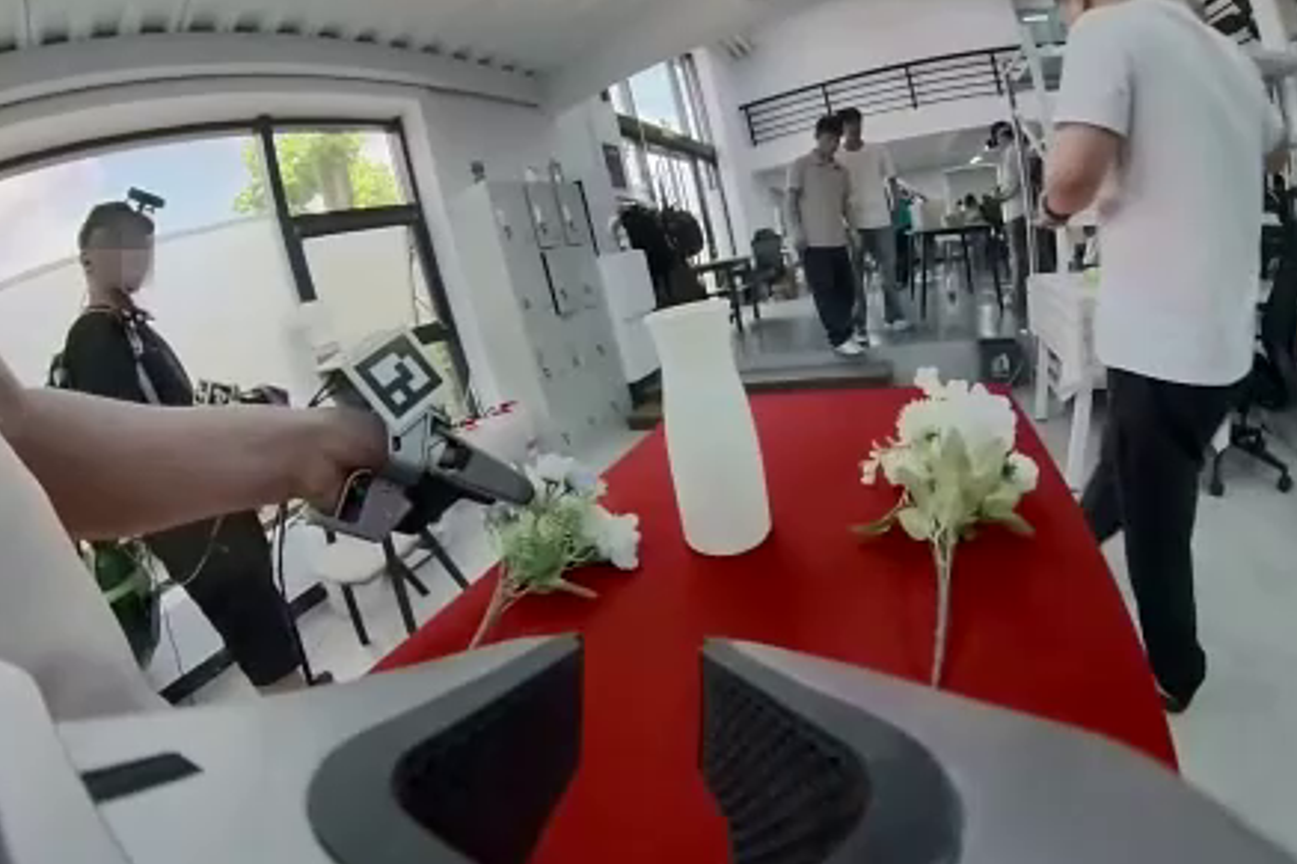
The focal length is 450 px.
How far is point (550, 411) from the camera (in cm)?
282.5
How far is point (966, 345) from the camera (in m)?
2.559
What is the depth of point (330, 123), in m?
2.144
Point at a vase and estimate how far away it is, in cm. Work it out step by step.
Position in the image: (710, 423)
Edge pixels: (666, 437), (753, 421)
Size in pixels = √((753 - 666)² + (437 - 421)²) = 88 px
Physical size ≈ 8.2 cm
Depth = focal length × physical size / size in pixels = 450 × 8.2 / 88 = 41.9 cm
